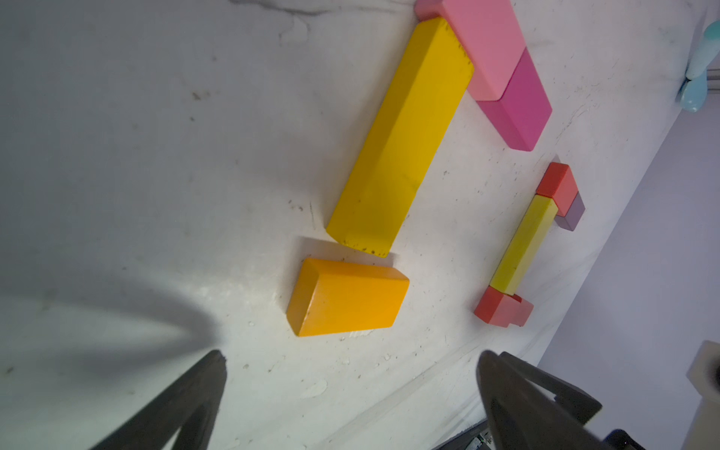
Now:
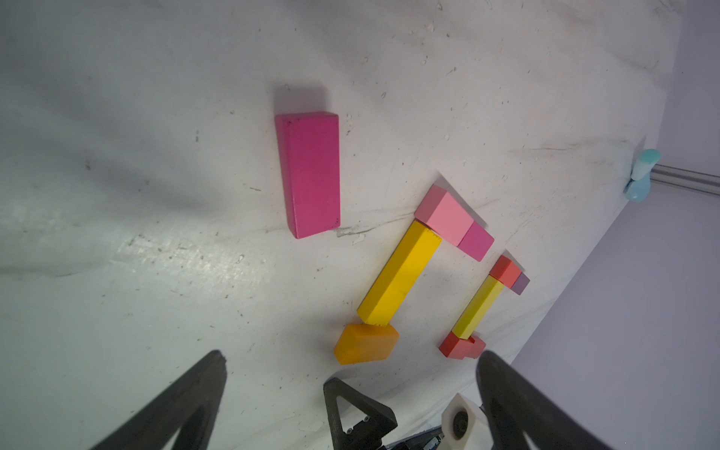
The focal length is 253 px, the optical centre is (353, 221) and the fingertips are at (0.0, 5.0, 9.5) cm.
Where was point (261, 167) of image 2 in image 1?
out of view
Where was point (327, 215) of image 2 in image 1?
out of view
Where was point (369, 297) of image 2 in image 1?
[349, 188]
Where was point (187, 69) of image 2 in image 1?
out of view
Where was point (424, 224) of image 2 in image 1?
[440, 14]
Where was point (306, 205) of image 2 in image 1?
out of view
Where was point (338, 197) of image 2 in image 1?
out of view
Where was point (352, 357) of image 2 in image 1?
[323, 323]
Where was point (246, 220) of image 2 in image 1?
out of view
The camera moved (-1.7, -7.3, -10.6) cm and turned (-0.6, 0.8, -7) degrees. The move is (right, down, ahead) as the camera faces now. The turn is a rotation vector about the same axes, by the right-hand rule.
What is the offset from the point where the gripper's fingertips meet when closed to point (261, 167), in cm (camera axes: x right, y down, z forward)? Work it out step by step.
In image 1: out of view, so can't triangulate
Depth by eye ≈ 13.1 cm
Right of the camera ≈ -4.8 cm
Down from the camera ≈ -2.6 cm
Offset = (right, down, depth) - fingertips = (-4.8, -2.6, 13.1) - (0.0, 5.0, 9.5) = (-4.8, -7.6, 3.6) cm
Would closing now pinch that exact spot? no
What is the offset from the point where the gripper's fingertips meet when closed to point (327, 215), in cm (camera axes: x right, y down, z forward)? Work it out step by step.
In image 1: out of view, so can't triangulate
Depth by eye ≈ 14.5 cm
Right of the camera = (x - centre x) * depth / focal length = (327 - 353) * 14.5 / 253 = -1.5 cm
Down from the camera = (y - centre y) * depth / focal length = (215 - 221) * 14.5 / 253 = -0.3 cm
Offset = (right, down, depth) - fingertips = (-1.5, -0.3, 14.5) - (0.0, 5.0, 9.5) = (-1.5, -5.3, 5.0) cm
Would closing now pinch that exact spot? no
